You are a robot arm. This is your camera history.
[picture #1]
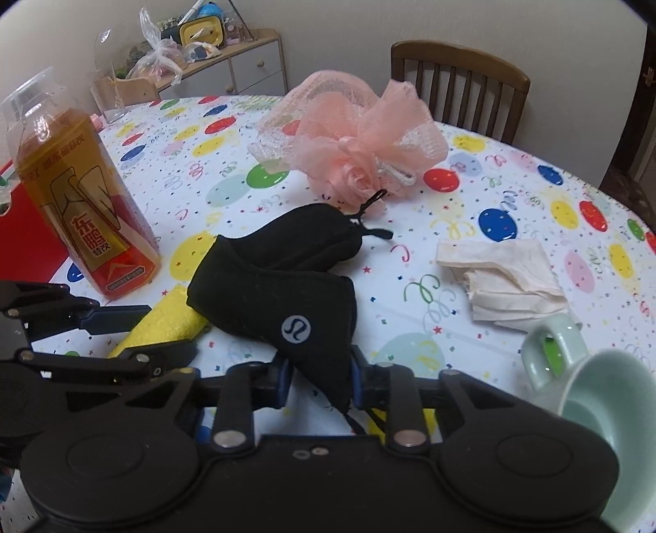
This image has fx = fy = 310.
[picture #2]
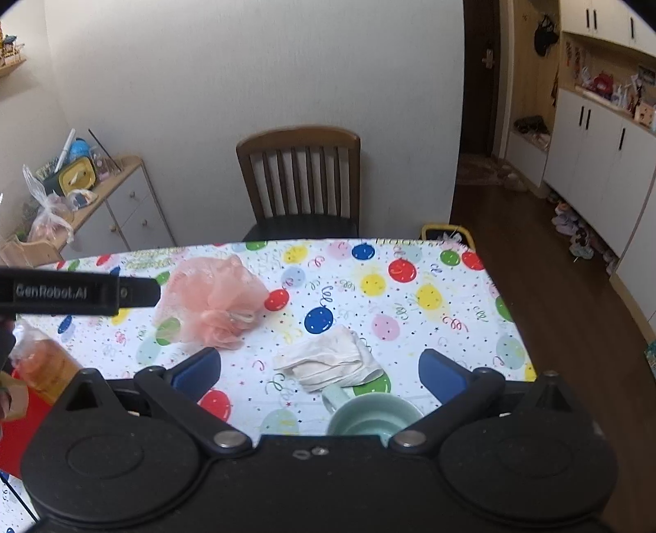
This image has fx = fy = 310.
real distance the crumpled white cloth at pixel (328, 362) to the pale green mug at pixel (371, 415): 3.4in.
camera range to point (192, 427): 2.5in.
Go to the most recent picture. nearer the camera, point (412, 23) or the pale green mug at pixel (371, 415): The pale green mug at pixel (371, 415).
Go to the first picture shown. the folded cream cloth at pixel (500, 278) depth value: 6.7in.
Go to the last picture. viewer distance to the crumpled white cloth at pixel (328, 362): 12.9in.
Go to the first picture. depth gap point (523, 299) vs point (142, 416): 3.9in.
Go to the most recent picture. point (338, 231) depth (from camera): 42.6in.
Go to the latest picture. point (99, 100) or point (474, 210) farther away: Point (474, 210).
